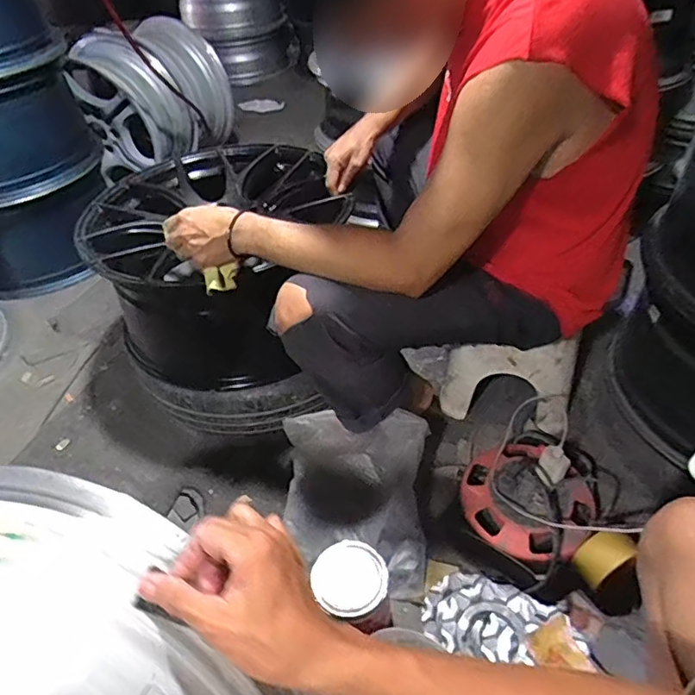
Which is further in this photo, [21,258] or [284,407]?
[21,258]

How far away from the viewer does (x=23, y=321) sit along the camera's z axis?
1386 millimetres

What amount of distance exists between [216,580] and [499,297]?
0.546 metres

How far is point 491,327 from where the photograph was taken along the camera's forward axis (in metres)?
0.803

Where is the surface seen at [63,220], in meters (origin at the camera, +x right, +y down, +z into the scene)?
(-0.742, -0.332, 1.421)

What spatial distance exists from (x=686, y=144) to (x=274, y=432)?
1.135 m

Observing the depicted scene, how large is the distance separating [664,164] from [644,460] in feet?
2.586

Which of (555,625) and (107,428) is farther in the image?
(107,428)

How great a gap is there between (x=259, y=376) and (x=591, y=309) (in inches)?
22.47

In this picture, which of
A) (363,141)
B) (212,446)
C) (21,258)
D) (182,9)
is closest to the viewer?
(363,141)

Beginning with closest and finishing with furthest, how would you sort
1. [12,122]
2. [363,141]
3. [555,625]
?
[555,625] < [363,141] < [12,122]

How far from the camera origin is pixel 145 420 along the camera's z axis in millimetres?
1123

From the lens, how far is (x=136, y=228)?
0.985 metres

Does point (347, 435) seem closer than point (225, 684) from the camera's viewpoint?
No

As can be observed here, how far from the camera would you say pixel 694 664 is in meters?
0.462

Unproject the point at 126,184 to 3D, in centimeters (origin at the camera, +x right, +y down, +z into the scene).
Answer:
(-43.8, -32.4, 107.8)

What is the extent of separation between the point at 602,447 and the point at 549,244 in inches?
17.29

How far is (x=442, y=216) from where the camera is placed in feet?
2.038

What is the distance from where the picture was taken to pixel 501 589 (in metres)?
0.792

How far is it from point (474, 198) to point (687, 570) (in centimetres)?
41.7

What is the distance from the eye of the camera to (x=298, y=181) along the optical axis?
1.061 m

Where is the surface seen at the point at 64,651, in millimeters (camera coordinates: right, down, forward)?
(-182, 196, 350)

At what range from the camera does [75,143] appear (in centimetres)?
136.6
